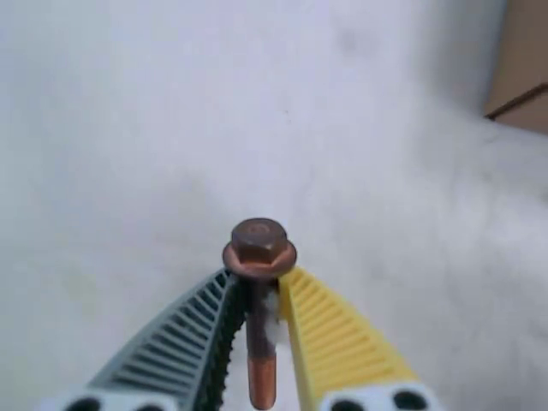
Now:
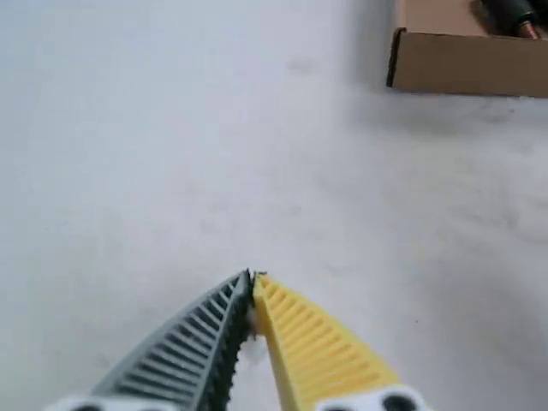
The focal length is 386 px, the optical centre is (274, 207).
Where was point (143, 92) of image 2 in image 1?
[104, 49]
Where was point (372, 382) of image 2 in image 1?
on the gripper
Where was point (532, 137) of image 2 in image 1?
out of view
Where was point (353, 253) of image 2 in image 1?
hidden
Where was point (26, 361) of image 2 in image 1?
out of view
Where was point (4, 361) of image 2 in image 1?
out of view
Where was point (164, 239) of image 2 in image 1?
[151, 305]
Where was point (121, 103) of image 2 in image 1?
[71, 66]
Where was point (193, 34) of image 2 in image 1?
out of view
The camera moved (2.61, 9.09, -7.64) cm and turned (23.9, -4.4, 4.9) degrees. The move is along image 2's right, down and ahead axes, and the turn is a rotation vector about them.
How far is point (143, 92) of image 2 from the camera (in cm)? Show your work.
Match in image 1: (104, 49)
Lens distortion: small
With the camera's turn undone = (104, 49) rotated by (-23.9, 4.4, -4.9) degrees = (143, 232)
Disparity in y = 232 − 92 = 140 px
Pixels from centre = 232 − 207 = 25 px
Depth = (focal length × move down − pixels from centre × move ahead) / disparity = (386 × 9.09 − 25 × (-7.64)) / 140 = (3508.74 − (-191)) / 140 = 3699.74 / 140 = 26.4 cm
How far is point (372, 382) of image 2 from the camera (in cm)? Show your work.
Match in image 1: it moves with the camera, so can't triangulate
Depth ≈ 8.5 cm
